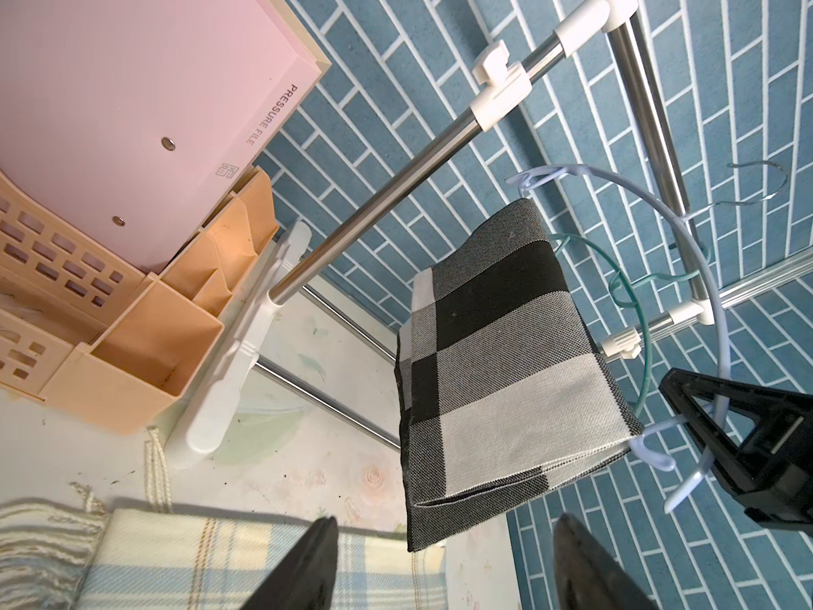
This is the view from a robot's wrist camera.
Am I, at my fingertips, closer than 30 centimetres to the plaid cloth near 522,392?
yes
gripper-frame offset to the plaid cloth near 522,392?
right 7.0 centimetres; down 10.1 centimetres; forward 18.7 centimetres
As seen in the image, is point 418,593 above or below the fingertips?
below
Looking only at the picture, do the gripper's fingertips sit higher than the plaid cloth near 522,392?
no
